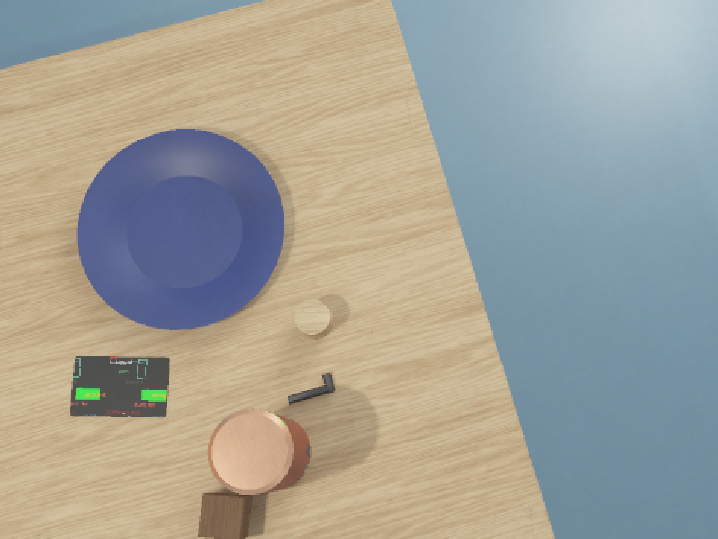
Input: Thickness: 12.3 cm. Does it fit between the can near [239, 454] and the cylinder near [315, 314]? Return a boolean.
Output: False
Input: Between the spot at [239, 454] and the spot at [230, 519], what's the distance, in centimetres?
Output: 10.4
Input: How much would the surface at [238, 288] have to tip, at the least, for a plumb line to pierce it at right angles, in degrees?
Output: 17
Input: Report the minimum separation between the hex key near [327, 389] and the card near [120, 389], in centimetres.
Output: 10.8
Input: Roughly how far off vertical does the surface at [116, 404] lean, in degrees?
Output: 90
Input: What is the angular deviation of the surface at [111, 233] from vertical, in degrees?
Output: 69
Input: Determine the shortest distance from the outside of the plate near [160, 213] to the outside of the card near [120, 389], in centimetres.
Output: 2.9
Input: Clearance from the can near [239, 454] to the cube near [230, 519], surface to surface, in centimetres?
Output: 0.8
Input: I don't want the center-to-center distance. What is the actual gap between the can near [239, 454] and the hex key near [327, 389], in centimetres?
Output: 1.2
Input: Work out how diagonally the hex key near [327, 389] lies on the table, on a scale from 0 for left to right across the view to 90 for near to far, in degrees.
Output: 16
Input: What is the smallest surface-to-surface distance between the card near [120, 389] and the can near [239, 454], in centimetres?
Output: 7.1
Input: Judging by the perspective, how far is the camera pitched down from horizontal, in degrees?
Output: 78
